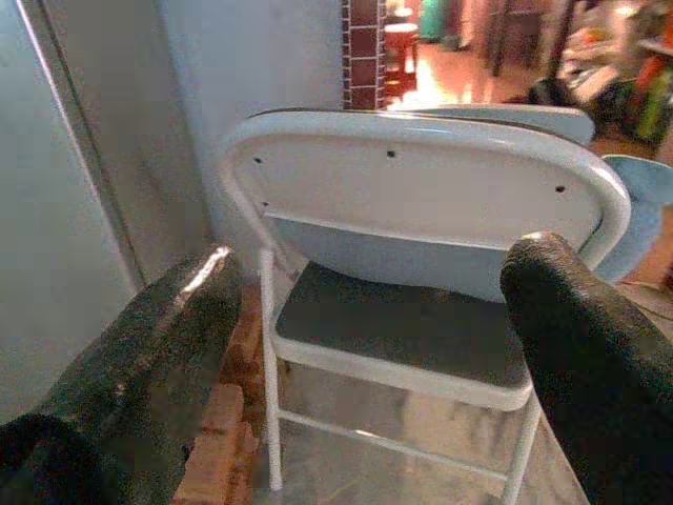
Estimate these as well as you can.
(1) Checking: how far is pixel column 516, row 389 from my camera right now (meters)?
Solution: 0.528 meters.
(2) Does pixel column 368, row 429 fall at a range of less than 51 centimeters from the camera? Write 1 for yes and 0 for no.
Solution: 0
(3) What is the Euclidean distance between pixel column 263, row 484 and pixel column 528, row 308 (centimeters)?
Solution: They're about 89.6 centimeters apart.
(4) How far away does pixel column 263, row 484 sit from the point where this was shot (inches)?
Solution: Maybe 33.1 inches.
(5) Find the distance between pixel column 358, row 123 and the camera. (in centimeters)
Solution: Maybe 36.3 centimeters.
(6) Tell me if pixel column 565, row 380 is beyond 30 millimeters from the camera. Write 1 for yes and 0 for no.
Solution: 1
